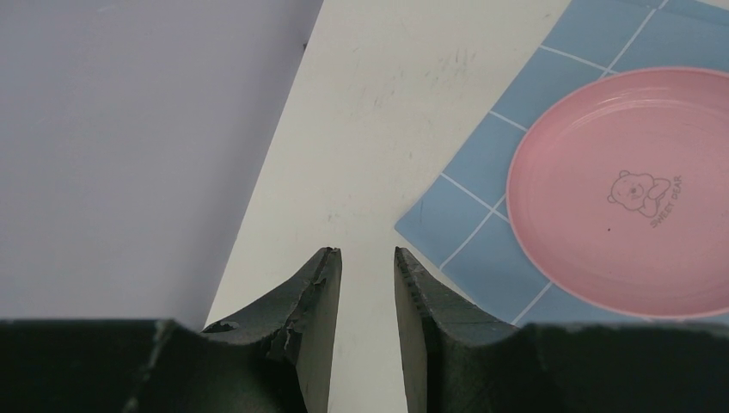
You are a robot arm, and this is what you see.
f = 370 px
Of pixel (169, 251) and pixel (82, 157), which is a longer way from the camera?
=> pixel (169, 251)
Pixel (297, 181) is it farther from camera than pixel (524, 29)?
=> yes
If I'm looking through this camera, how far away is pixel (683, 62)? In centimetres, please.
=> 31.6 cm
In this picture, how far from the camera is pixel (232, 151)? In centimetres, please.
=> 61.3 cm
